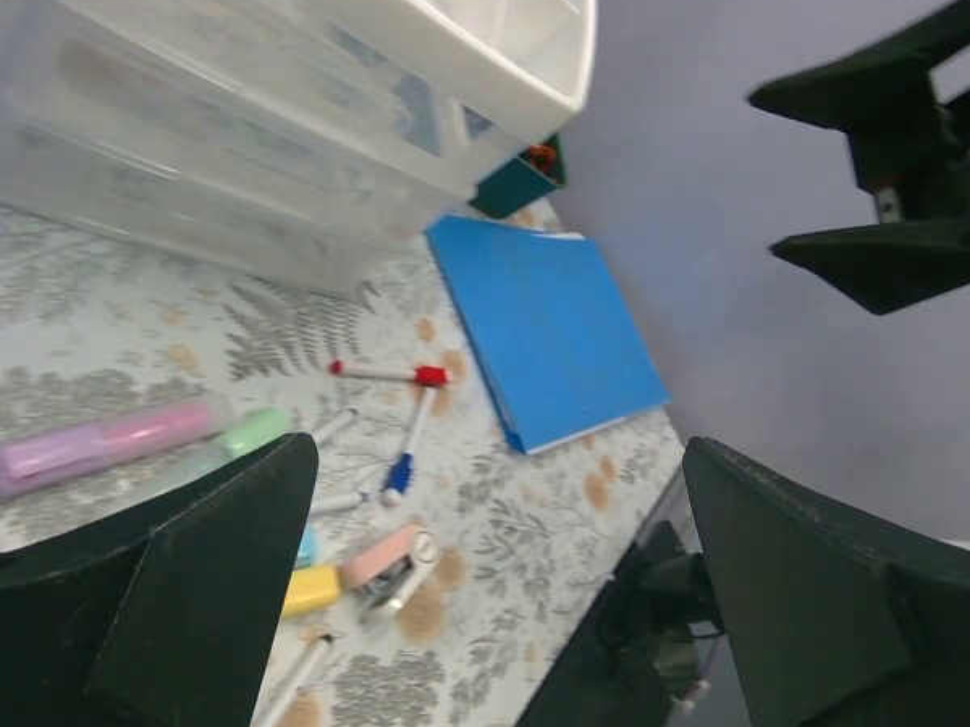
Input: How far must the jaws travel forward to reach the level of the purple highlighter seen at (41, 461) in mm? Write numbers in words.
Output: Sixty-six millimetres.
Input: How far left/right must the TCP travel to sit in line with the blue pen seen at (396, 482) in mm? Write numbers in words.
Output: Left seventy-four millimetres.
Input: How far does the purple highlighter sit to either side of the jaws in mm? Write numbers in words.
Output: Left two hundred eight millimetres.
